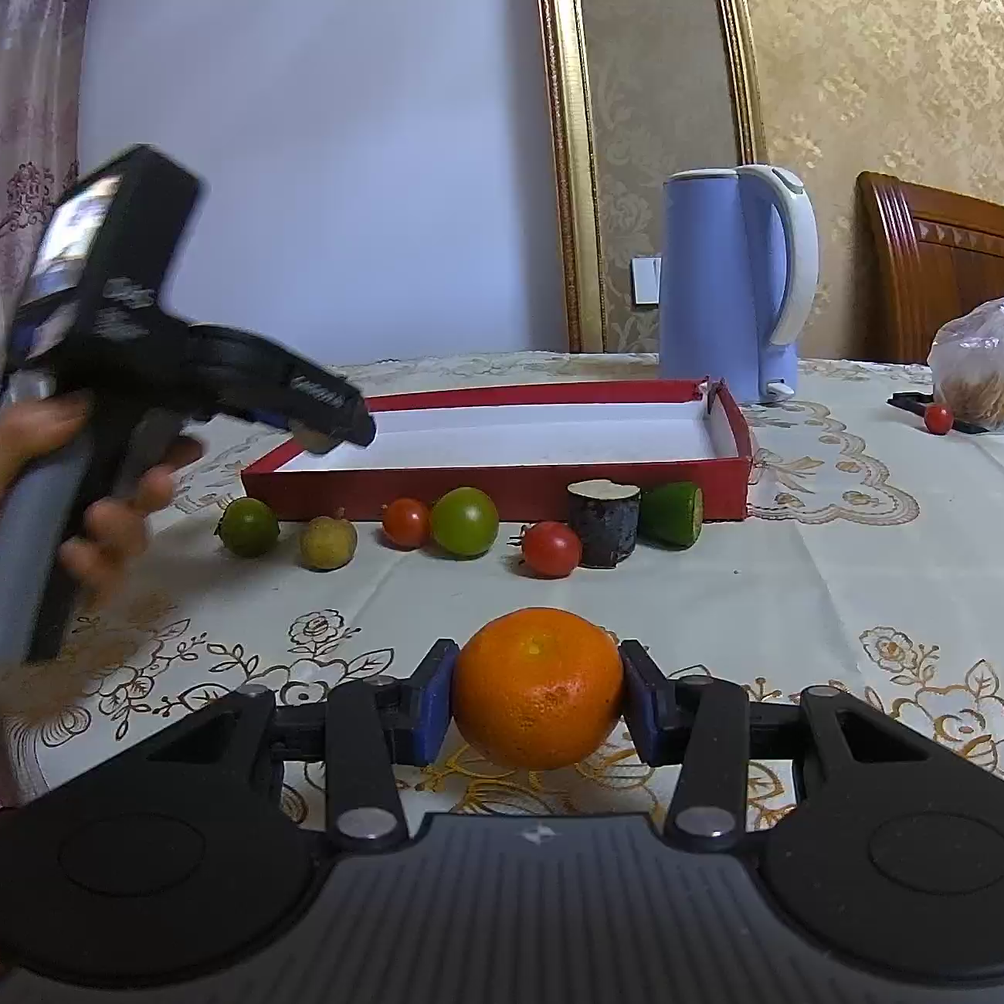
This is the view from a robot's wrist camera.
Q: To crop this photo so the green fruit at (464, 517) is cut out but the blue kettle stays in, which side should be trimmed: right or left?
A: left
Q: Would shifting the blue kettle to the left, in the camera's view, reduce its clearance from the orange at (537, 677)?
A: yes
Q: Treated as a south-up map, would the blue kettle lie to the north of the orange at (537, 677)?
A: no
